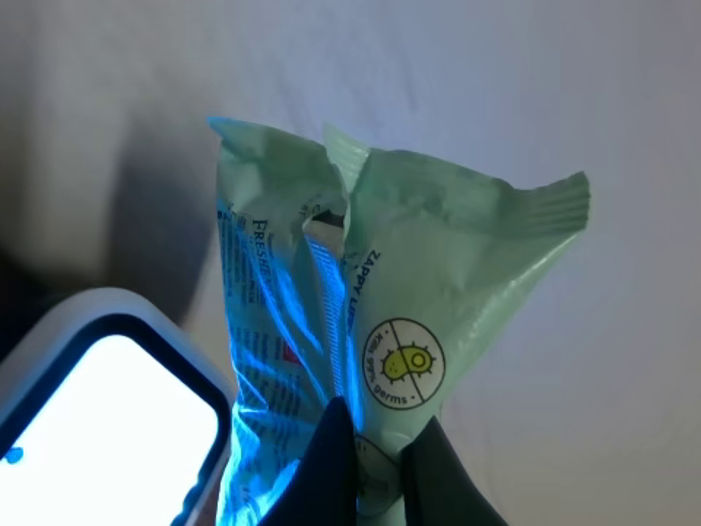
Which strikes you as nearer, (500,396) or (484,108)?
(484,108)

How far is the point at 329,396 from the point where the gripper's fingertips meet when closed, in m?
0.011

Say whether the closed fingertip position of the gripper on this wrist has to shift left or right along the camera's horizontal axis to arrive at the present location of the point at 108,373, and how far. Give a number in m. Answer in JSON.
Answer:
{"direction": "left", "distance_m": 0.071}

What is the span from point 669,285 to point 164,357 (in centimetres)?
20.3

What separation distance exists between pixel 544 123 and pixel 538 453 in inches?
8.88

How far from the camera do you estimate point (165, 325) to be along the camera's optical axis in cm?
15.0

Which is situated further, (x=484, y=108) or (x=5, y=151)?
(x=5, y=151)

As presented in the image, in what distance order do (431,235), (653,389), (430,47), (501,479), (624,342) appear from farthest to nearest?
(501,479)
(653,389)
(624,342)
(430,47)
(431,235)

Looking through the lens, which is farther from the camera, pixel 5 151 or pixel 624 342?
pixel 624 342

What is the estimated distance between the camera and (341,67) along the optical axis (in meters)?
0.148

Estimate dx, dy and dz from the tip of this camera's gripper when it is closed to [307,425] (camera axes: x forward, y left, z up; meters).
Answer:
(0.014, 0.013, -0.003)

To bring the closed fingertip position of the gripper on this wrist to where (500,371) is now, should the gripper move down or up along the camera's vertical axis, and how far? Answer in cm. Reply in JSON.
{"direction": "down", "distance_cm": 2.2}

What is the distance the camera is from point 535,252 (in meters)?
0.083

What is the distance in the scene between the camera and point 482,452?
0.298m

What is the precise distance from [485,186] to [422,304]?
0.027 meters

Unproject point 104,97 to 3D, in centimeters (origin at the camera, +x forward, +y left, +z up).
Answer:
(15.9, 8.1, 5.5)

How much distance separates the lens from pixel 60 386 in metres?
0.122

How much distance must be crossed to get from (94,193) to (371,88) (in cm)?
11.5

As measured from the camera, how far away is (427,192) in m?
0.087

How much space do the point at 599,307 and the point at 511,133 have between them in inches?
3.92

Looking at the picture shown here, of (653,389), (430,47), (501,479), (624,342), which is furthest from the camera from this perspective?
(501,479)

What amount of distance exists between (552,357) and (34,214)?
0.240 m

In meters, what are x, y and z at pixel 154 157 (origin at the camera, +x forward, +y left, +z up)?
(0.173, 0.071, 0.038)

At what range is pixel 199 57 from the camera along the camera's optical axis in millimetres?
149

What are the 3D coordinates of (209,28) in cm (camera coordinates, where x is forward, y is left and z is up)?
(14.3, 4.2, 7.0)

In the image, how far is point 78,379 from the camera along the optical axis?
0.127 metres

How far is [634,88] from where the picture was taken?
0.485 feet
